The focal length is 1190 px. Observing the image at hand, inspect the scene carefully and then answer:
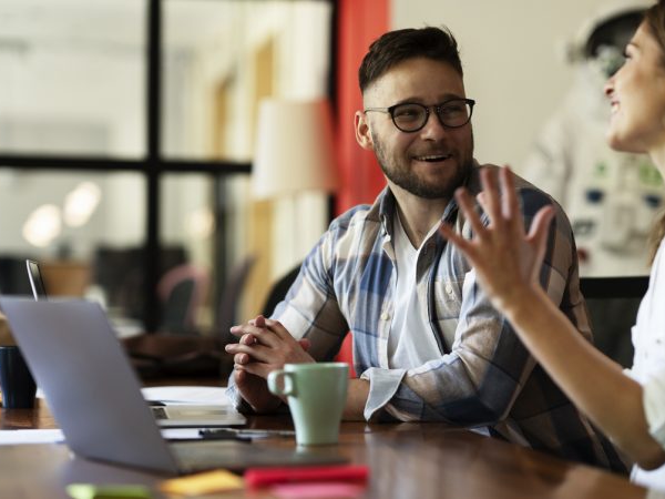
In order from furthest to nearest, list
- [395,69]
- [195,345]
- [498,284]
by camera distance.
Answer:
[195,345] > [395,69] > [498,284]

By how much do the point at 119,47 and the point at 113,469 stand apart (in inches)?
194

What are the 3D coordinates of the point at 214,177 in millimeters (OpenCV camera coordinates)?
(-593, -359, 6014)

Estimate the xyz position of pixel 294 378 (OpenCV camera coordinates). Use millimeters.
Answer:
(-45, 154, 1420)

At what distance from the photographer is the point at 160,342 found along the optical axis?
264cm

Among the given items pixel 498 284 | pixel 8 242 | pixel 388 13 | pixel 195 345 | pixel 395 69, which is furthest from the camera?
pixel 8 242

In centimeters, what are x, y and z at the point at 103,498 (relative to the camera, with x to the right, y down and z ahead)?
(-20, 22, 105)

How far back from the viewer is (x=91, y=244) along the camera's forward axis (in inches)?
267

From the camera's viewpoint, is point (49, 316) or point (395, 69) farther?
point (395, 69)

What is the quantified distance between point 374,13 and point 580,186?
1.26 meters

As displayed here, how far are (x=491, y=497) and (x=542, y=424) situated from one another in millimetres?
857

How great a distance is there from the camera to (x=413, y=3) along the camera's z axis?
5.24 meters

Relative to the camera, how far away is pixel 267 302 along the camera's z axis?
2692 millimetres

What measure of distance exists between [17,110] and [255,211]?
1304mm

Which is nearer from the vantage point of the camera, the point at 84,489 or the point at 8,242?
the point at 84,489

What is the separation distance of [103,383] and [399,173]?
96cm

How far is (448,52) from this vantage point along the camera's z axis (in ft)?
6.91

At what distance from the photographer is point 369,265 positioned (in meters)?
2.10

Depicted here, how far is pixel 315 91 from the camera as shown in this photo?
5.95 metres

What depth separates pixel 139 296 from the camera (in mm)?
6051

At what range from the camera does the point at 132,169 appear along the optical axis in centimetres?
578

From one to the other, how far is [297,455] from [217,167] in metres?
4.75

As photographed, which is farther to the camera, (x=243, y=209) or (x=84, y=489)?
(x=243, y=209)
